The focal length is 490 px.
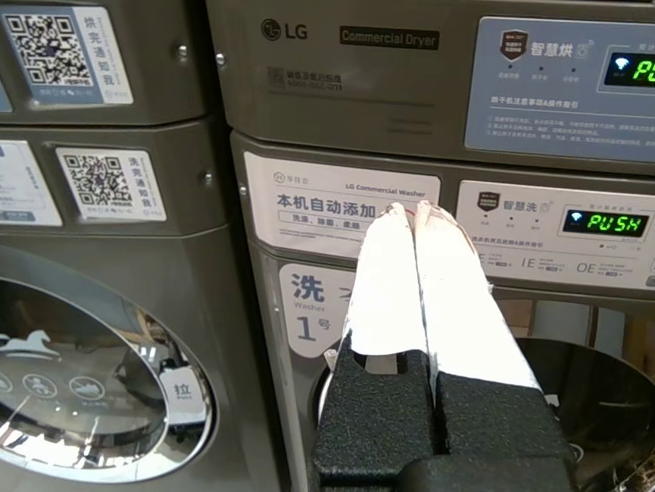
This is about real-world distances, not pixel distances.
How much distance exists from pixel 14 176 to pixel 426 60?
1.470 ft

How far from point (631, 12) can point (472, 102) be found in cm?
12.2

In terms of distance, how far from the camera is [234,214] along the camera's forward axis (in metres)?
0.592

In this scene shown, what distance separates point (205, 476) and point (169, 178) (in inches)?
24.02

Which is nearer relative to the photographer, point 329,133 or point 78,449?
point 329,133

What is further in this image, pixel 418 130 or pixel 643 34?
pixel 418 130

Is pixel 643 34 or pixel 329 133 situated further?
pixel 329 133

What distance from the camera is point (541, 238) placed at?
44.2 cm

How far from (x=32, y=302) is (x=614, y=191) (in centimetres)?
71.2

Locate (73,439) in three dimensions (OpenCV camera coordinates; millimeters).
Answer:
(-430, 329, 884)

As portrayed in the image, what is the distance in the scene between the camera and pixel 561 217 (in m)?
0.425

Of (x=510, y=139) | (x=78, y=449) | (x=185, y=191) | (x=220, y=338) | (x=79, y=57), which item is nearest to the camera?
(x=510, y=139)

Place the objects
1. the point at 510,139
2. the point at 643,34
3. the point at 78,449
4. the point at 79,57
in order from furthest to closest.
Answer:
the point at 78,449
the point at 79,57
the point at 510,139
the point at 643,34

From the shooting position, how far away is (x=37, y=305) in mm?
696

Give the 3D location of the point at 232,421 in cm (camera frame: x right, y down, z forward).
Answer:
(-14.9, 27.8, 80.4)

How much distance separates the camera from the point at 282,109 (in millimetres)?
433

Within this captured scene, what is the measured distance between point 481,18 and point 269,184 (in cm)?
24.3

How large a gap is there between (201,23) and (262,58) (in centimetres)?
9.8

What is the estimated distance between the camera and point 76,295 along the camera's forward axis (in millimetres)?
664

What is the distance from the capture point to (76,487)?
97.0 cm

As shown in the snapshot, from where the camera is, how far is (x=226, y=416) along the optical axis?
79.5 centimetres

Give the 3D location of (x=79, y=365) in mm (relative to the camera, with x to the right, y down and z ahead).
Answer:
(-364, 175, 763)

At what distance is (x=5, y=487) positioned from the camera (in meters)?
1.041
